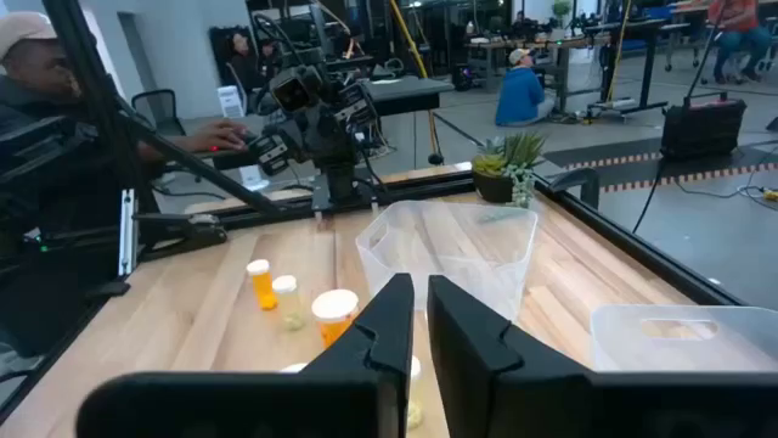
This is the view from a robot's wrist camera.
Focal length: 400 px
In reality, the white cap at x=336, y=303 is 0.043 meters wide.
